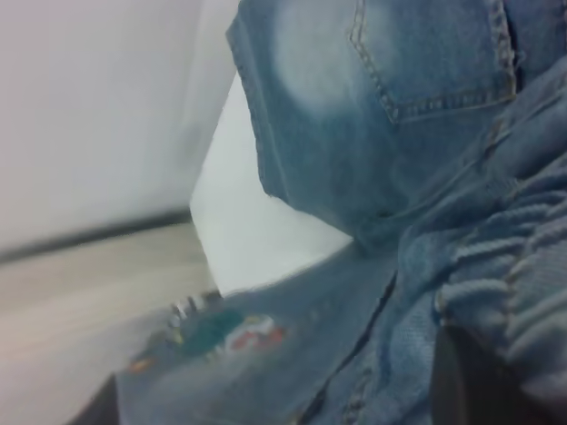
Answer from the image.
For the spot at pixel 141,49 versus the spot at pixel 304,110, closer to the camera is the spot at pixel 304,110.
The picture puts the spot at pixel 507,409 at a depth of 8.9 cm.
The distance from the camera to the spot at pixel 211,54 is 68.7 cm.
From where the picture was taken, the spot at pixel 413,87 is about 33.5 cm away.
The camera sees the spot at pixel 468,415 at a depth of 8.8 cm.
